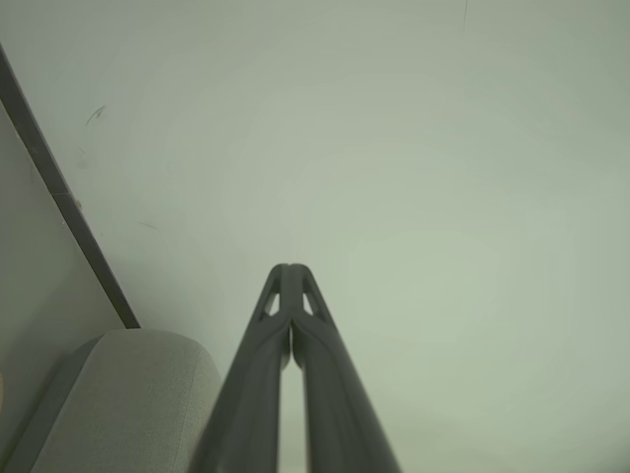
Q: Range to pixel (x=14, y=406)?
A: Close to 0.555 m.
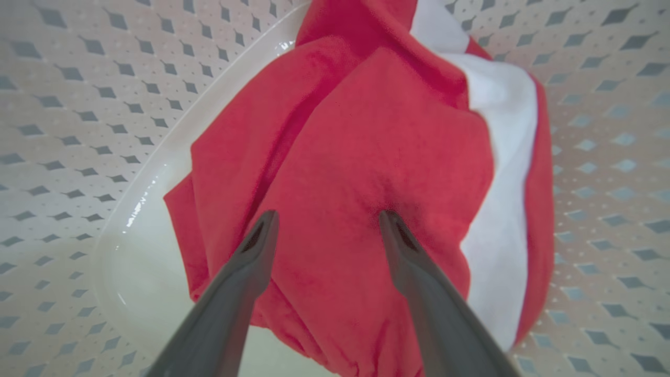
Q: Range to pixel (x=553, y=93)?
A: Close to 0.115 m.
